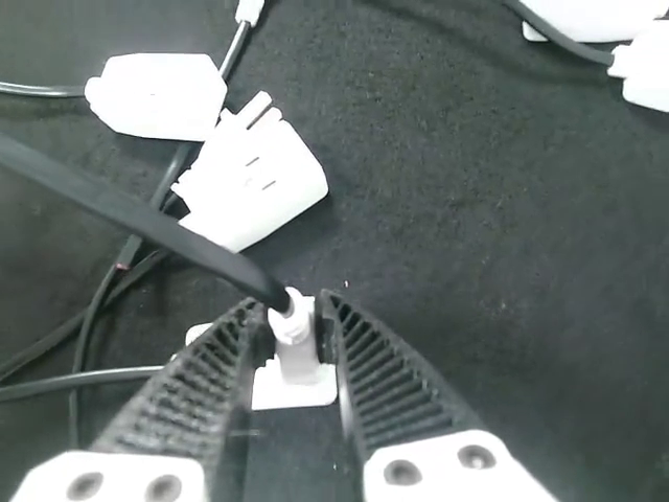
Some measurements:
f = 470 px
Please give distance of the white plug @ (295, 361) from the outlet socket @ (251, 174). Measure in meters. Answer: 0.075
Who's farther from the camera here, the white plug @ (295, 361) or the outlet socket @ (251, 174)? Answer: outlet socket
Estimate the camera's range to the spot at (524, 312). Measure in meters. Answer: 0.168
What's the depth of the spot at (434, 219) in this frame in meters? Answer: 0.182
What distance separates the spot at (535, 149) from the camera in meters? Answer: 0.187
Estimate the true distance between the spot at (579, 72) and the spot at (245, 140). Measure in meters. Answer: 0.139
